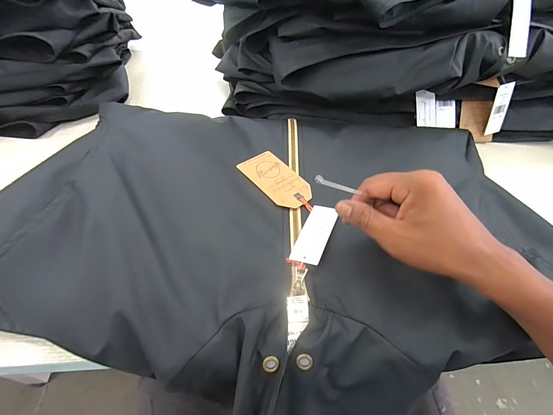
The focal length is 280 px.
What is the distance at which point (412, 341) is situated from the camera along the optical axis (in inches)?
9.30

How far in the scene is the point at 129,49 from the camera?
0.640 meters

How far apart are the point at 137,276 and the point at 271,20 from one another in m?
0.403

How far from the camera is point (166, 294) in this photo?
9.52 inches

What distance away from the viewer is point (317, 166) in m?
0.383

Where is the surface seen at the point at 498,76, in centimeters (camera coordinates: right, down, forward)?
(35.5, -20.9, 44.0)

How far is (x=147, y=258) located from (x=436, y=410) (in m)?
0.471

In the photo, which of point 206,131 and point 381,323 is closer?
point 381,323

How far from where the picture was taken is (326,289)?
0.275 m

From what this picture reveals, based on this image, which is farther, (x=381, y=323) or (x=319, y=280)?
(x=319, y=280)

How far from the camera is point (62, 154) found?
1.003 feet

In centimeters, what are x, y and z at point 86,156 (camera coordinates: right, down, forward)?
(-20.6, -5.5, 30.2)

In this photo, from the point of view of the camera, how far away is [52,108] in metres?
0.436

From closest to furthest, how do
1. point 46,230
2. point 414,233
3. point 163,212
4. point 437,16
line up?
point 414,233 → point 46,230 → point 163,212 → point 437,16

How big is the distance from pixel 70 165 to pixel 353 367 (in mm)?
340

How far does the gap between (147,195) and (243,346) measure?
180 millimetres

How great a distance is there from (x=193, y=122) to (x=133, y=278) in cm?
24.0

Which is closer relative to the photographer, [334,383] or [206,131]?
[334,383]

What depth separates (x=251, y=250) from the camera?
0.289 metres

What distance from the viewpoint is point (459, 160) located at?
389 mm

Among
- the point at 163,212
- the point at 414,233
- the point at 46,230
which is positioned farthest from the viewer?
the point at 163,212

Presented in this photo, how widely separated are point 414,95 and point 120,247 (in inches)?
18.49

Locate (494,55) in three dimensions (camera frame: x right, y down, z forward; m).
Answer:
(0.301, -0.210, 0.380)
